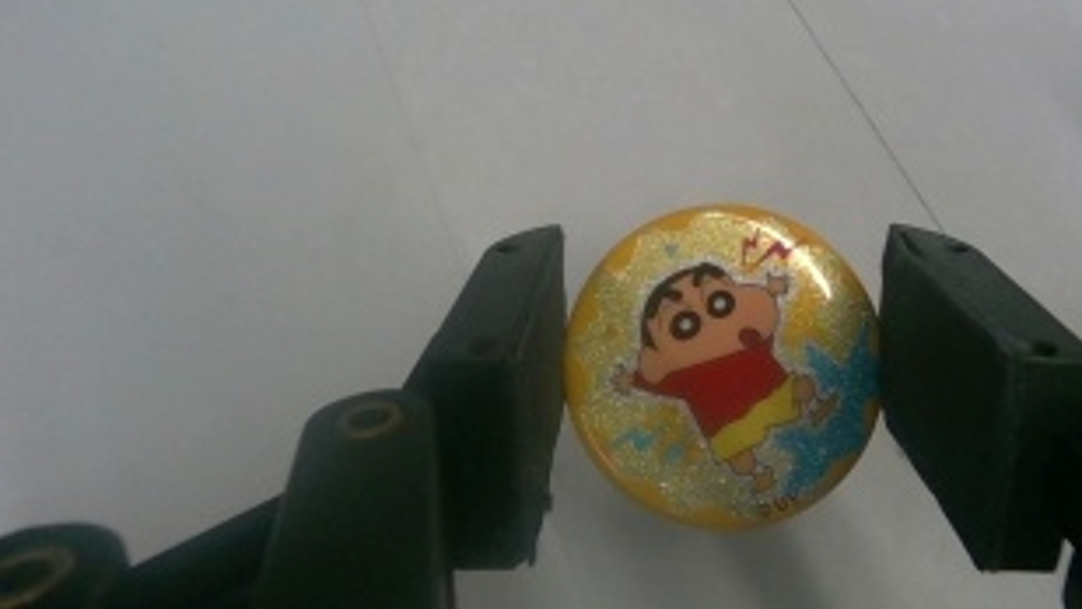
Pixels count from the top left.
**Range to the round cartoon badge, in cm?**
Approximately 8.4 centimetres.

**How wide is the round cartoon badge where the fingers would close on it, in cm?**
Approximately 3.6 centimetres.

